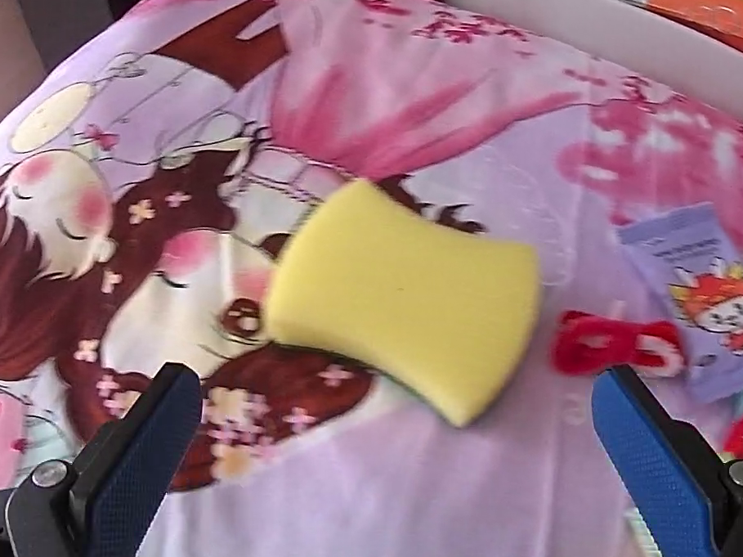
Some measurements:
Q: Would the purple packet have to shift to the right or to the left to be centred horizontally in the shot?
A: left
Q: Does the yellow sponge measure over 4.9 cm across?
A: yes
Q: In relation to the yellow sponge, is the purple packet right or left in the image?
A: right
